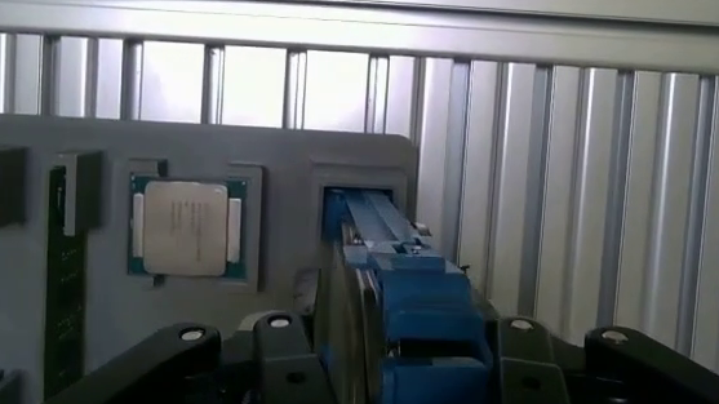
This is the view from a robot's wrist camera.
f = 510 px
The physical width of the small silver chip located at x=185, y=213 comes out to 3.8 centimetres.
